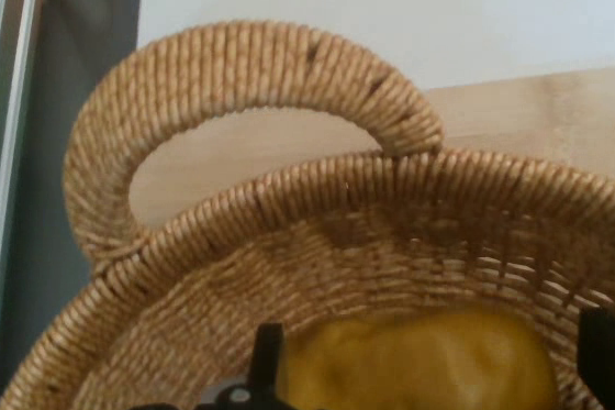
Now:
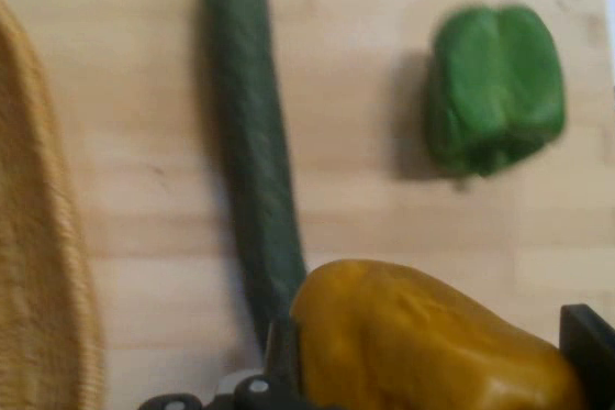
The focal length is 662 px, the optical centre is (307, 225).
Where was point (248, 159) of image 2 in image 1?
out of view
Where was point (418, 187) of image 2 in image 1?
out of view
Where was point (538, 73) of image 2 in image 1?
out of view
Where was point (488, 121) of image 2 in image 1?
out of view
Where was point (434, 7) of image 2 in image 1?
out of view
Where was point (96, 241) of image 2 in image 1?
out of view
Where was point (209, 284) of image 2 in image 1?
out of view
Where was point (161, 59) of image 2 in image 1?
out of view
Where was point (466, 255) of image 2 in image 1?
out of view
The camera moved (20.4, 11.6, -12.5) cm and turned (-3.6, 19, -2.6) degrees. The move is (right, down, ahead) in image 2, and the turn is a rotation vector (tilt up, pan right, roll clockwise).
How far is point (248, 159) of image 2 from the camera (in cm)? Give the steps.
In image 1: out of view, so can't triangulate
Estimated depth ≈ 34.7 cm
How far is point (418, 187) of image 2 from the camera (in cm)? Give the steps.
In image 1: out of view, so can't triangulate
Estimated depth ≈ 37.9 cm
